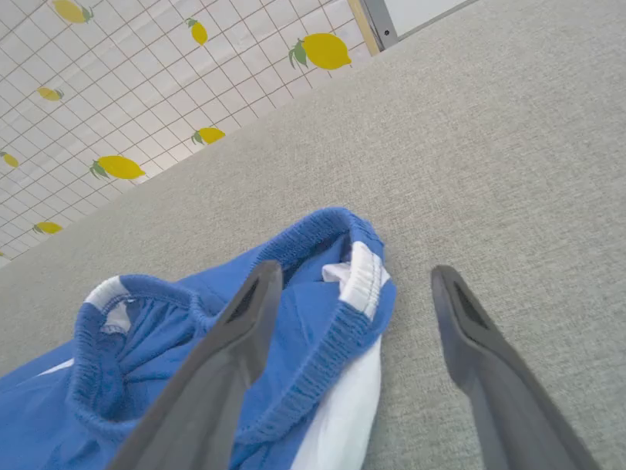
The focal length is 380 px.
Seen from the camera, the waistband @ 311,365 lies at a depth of 13.6 centimetres.
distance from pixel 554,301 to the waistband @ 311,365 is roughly 9.5 centimetres
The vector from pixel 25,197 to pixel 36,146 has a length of 19.1 centimetres.
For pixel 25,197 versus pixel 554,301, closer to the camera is pixel 554,301.
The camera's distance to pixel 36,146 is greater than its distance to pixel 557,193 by 76.2 centimetres.
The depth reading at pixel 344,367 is 14.6 centimetres.
